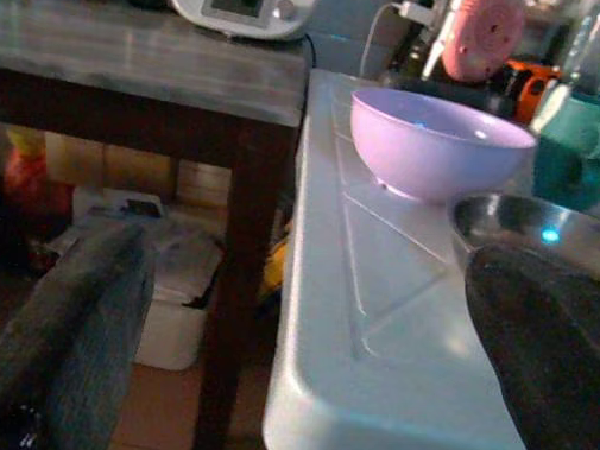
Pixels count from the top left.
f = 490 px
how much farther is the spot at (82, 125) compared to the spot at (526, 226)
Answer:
About 0.230 m further away.
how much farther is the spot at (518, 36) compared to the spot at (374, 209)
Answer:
About 0.440 m further away.
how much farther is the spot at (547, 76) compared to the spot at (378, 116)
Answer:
About 0.407 m further away.
